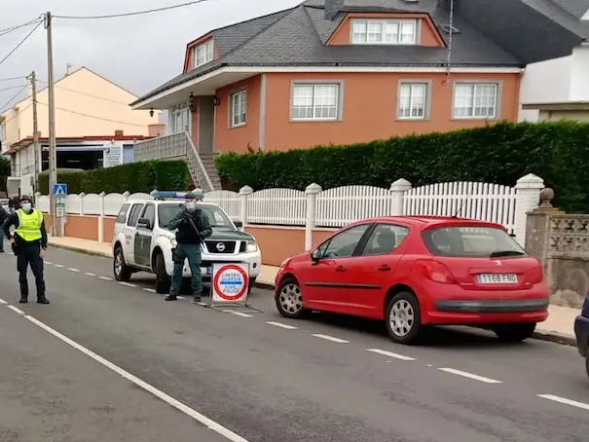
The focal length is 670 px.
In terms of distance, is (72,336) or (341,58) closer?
(72,336)

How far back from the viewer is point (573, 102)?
65.1 feet

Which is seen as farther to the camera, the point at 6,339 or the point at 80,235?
the point at 80,235

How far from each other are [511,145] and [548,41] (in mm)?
14321

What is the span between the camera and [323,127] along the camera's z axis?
24642mm

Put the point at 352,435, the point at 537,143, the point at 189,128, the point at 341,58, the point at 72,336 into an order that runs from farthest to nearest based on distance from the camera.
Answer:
the point at 189,128, the point at 341,58, the point at 537,143, the point at 72,336, the point at 352,435

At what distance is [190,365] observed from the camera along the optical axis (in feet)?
23.1

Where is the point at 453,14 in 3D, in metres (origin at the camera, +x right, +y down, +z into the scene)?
(6.98, -9.11, 29.89)

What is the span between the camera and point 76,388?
608 cm

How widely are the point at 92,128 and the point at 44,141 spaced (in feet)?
25.3

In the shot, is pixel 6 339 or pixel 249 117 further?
pixel 249 117

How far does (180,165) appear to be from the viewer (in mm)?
25008

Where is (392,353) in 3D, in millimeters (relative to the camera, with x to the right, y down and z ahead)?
(1135, 1538, 7832)

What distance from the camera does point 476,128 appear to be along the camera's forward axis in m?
13.0

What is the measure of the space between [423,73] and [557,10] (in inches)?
244

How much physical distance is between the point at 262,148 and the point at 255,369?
1810 centimetres

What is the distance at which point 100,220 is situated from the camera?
29408 millimetres

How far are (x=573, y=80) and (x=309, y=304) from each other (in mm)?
17757

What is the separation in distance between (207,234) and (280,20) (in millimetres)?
17441

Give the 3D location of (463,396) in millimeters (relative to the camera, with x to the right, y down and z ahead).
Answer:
(1505, 1564, 6049)

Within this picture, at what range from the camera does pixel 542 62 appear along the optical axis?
24.5 metres

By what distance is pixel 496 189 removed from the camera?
12157mm

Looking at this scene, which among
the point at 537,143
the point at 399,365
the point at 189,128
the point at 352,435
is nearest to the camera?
the point at 352,435
